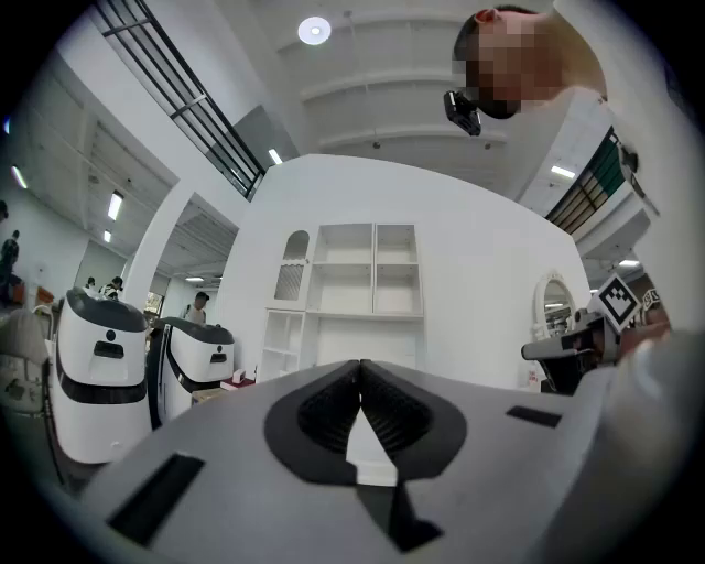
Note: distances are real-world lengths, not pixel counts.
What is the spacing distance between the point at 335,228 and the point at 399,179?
39.59 inches

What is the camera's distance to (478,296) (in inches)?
39.88

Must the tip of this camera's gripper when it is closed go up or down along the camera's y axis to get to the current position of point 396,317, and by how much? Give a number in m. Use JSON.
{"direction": "down", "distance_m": 0.168}

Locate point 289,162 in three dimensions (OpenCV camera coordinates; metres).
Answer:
(-1.082, -1.941, 2.314)

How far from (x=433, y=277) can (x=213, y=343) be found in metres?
1.690

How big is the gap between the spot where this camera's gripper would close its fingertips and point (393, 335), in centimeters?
106.2

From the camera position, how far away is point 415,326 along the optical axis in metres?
1.057

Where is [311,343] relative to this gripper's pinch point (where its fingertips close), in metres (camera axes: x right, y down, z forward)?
(-0.289, 0.361, 0.910)

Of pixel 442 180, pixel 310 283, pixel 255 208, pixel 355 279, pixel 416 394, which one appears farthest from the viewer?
pixel 255 208

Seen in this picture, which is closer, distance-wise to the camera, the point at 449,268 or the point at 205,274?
the point at 449,268

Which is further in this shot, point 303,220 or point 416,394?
point 303,220

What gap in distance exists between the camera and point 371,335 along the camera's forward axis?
1117 mm

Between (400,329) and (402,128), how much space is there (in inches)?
187.86

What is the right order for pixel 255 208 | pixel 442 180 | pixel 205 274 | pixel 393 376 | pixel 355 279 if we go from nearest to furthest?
pixel 393 376 → pixel 355 279 → pixel 442 180 → pixel 255 208 → pixel 205 274

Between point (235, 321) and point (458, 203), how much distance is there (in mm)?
2430

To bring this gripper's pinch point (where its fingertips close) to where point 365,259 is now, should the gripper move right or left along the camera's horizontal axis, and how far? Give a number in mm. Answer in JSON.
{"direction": "right", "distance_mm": 76}

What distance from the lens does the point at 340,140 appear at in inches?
144.52

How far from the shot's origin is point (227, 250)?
268.2cm

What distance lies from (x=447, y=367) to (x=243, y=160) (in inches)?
141.58

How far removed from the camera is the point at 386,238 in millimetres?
1235

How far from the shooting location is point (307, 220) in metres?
1.638

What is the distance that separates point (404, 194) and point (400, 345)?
1355 millimetres

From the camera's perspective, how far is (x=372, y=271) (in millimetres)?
990

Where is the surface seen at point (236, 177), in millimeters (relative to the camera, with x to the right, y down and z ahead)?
(-1789, -1541, 1969)

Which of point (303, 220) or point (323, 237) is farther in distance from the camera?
point (303, 220)

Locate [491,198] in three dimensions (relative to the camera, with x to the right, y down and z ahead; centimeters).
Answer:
(133.4, -78.5, 124.8)

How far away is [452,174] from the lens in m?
3.460
